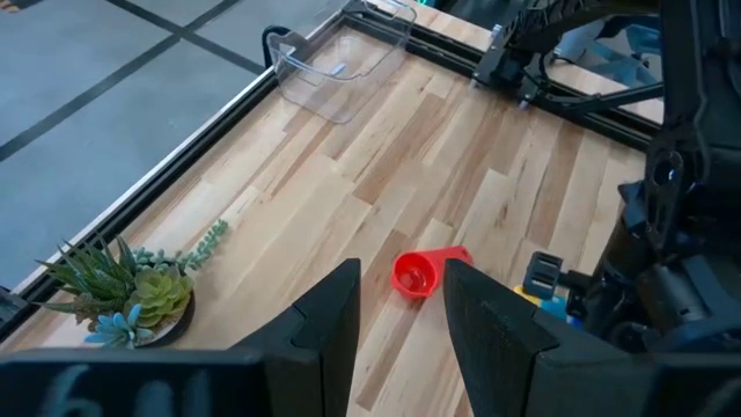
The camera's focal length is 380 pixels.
Looking at the image, is the red cup situated on the gripper's left or right?
A: right
B: left
A
how far till the fingertips are even with the red cup
A: 77.7 cm
B: 35.9 cm
C: 16.6 cm
D: 7.7 cm
B
Given the wrist camera frame, should the end effector be moved up or down to point directly at the plant near [117, 334]?
A: down
B: up
A
From the fingertips, how far forward (along the gripper axis) is the plant near [117, 334]?
A: 31.6 cm
B: 19.9 cm
B
Is the plant near [117, 334] sitting left or right of the fingertips?
A: left
B: right
A
